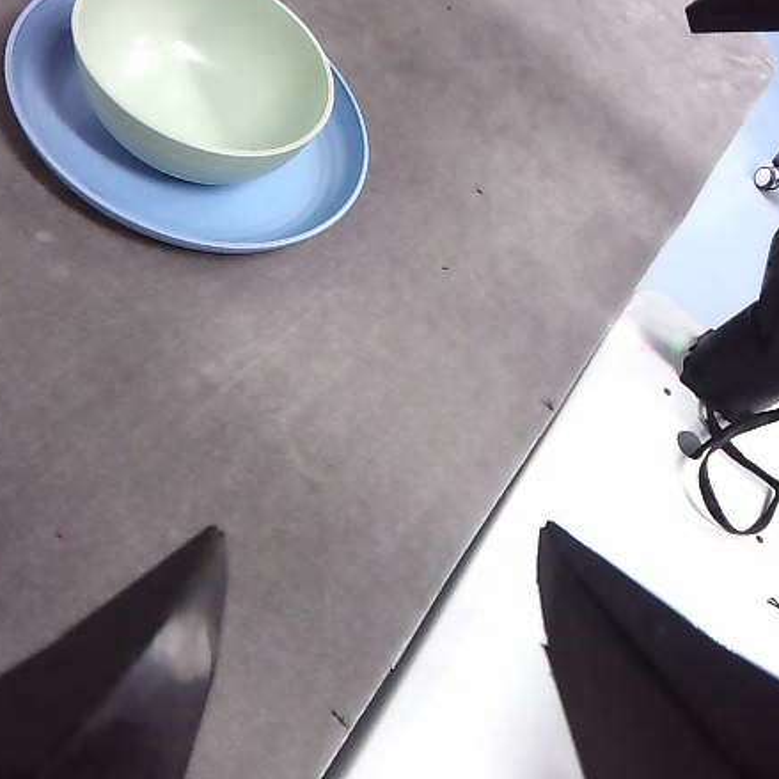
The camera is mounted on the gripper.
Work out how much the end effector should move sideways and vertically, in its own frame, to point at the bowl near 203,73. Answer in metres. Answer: left 0.111, then up 0.059
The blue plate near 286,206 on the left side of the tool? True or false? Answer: true
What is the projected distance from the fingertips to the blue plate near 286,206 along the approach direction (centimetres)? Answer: 36.3
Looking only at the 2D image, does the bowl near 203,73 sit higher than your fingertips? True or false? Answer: true
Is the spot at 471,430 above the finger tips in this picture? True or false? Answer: true
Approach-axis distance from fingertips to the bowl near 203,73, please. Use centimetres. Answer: 41.3
